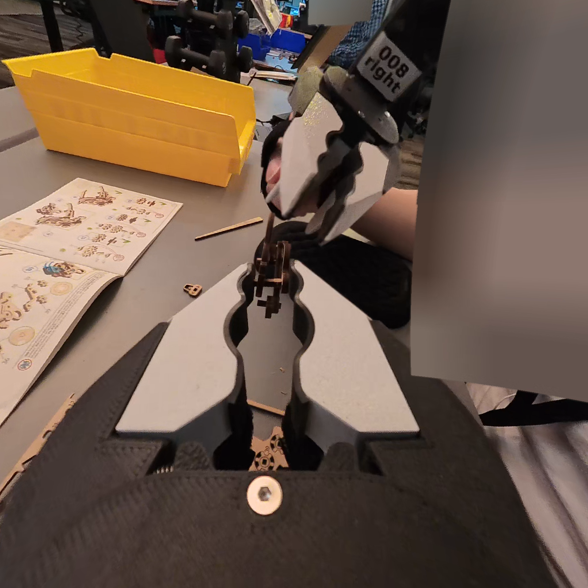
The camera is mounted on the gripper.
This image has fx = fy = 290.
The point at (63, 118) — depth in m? 0.366 metres
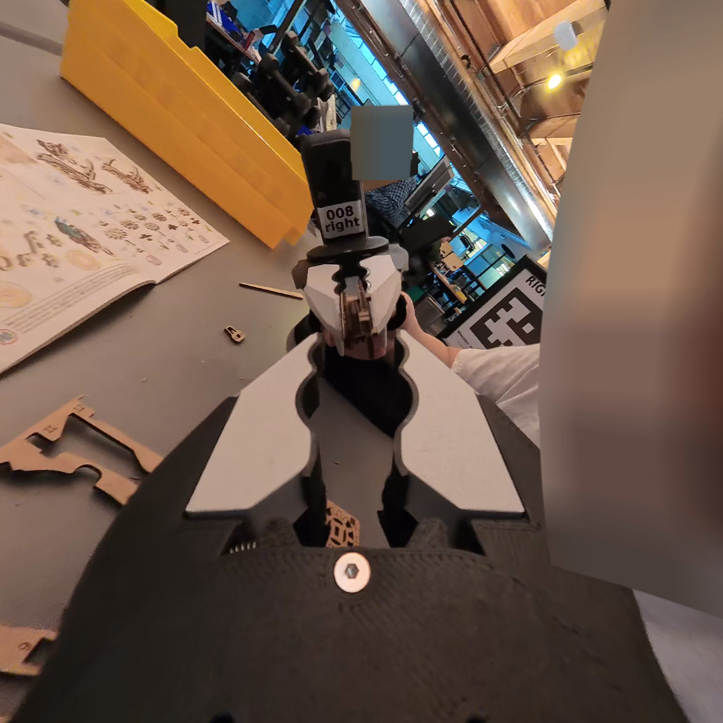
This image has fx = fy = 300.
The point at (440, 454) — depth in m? 0.075 metres
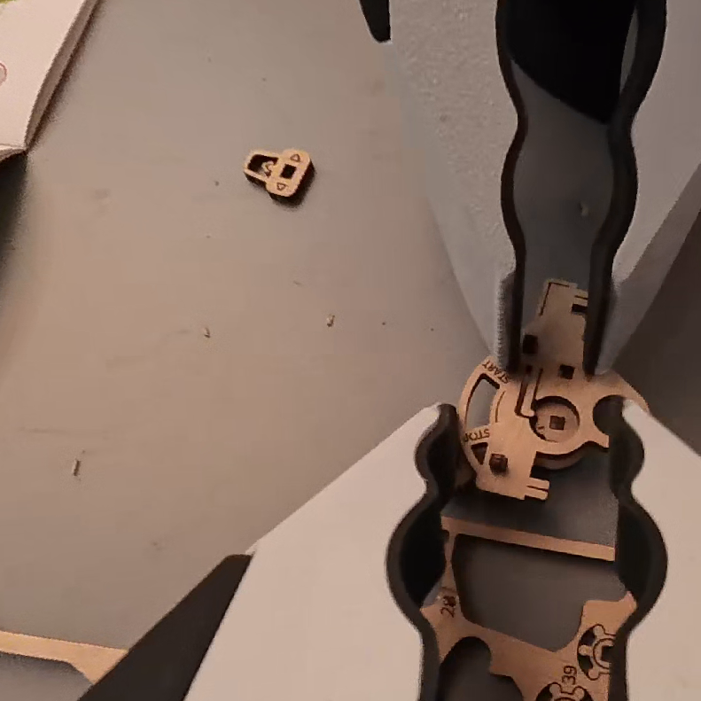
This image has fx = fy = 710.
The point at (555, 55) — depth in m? 0.204 metres
